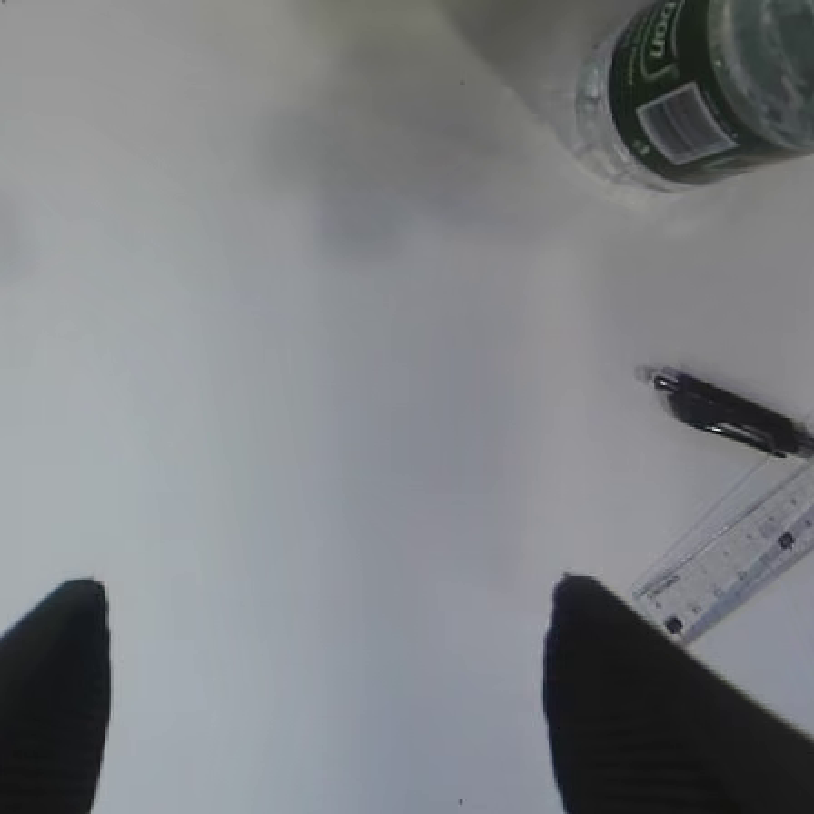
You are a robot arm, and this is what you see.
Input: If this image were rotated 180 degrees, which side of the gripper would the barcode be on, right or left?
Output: left
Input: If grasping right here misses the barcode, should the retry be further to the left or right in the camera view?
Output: right
